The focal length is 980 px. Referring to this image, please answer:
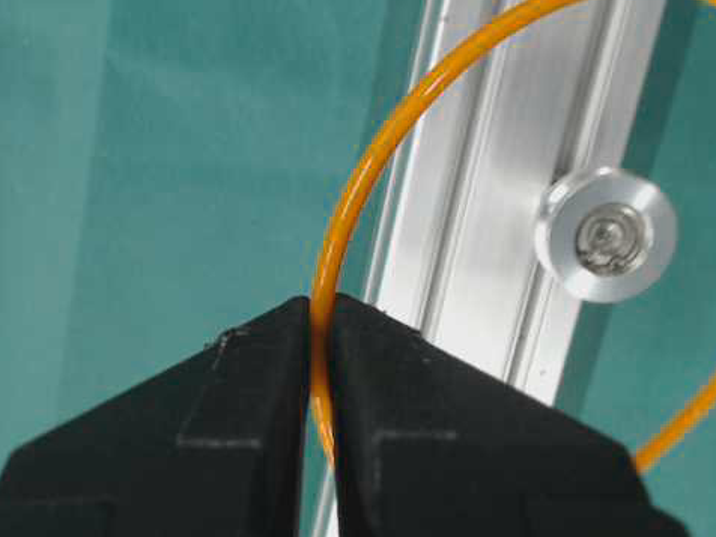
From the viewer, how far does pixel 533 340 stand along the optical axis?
29.1 centimetres

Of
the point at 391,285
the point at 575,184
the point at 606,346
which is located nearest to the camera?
the point at 575,184

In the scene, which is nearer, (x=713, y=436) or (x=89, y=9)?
(x=89, y=9)

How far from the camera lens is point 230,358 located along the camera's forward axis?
0.112m

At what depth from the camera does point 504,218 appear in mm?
278

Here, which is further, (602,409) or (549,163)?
(602,409)

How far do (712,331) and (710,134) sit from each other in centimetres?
6.6

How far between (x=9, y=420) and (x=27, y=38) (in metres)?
0.122

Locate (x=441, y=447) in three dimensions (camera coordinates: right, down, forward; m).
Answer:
(0.007, 0.015, 0.084)

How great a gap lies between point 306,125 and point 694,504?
19.2cm

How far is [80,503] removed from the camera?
0.073 meters

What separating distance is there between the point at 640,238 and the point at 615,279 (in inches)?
0.46

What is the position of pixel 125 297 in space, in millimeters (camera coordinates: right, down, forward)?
(-72, 9, 302)

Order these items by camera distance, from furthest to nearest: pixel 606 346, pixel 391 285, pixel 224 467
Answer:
pixel 606 346
pixel 391 285
pixel 224 467

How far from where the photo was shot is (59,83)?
280 mm

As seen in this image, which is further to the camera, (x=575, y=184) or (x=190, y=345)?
(x=190, y=345)

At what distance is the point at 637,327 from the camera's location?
0.324 metres

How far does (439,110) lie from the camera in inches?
10.46

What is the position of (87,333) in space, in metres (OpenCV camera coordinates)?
(-0.085, 0.020, 0.304)

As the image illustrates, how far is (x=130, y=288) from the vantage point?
30.1 centimetres

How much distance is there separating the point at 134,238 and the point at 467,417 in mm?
221

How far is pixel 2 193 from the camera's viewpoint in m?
0.288

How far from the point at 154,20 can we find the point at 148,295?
0.274 feet
